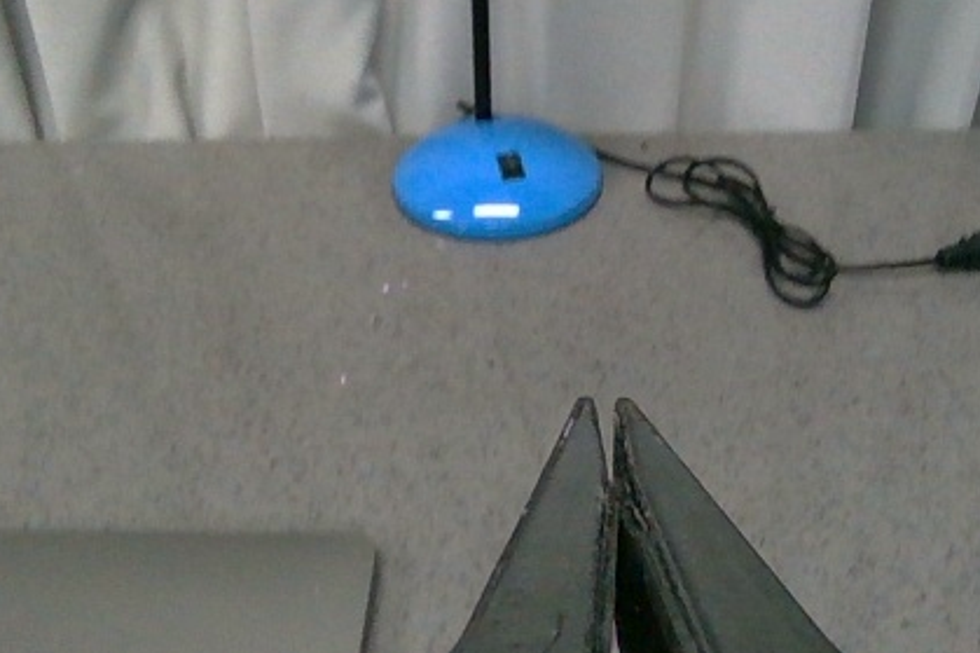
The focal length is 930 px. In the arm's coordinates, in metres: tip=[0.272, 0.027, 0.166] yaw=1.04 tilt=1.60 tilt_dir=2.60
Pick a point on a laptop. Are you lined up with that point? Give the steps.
Laptop: pixel (59, 647)
Spot straight below the gripper: below the image
Offset right in the image ≈ -0.185 m
Offset up in the image ≈ 0.148 m
Image right, in the arm's axes = (cos(yaw), sin(yaw)) = (cos(1.04), sin(1.04)) = (0.506, 0.862)
Image up, in the arm's axes = (-sin(yaw), cos(yaw)) = (-0.862, 0.506)
Move = offset right · image right + offset up · image up = -0.185 · (0.506, 0.862) + 0.148 · (-0.862, 0.506) = (-0.221, -0.085) m
New position = tip + move = (0.272, 0.027) + (-0.221, -0.085) = (0.051, -0.058) m
Distance to move = √((-0.221)² + (-0.085)²) = 0.237 m
Lined up (within 0.02 m)? 0.237 ≥ 0.02, so no
